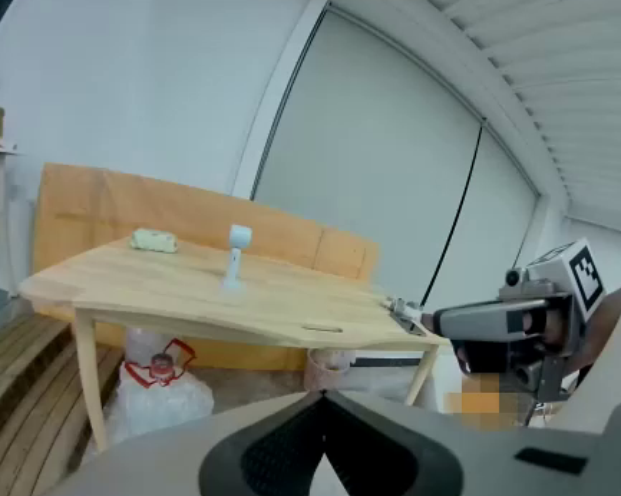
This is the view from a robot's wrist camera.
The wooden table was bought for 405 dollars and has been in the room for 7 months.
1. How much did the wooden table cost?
405 dollars
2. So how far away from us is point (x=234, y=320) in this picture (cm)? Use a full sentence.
Point (x=234, y=320) sits 43 centimeters from the camera.
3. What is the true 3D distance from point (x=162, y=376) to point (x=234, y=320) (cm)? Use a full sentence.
A straight line from point (x=162, y=376) to point (x=234, y=320) would be 33 centimeters long.
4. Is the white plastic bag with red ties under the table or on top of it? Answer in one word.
Under
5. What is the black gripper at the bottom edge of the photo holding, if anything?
It isn't holding anything.
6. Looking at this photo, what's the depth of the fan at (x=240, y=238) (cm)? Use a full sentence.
The fan at (x=240, y=238) appears at a camera distance of 58 centimeters.
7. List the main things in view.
Wooden table, white handheld device, pale green packet, plastic bag, bin, sliding doors, another gripper
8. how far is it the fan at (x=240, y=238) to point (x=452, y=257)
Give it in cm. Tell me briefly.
Straight-line distance, the fan at (x=240, y=238) to point (x=452, y=257): 209 centimeters.
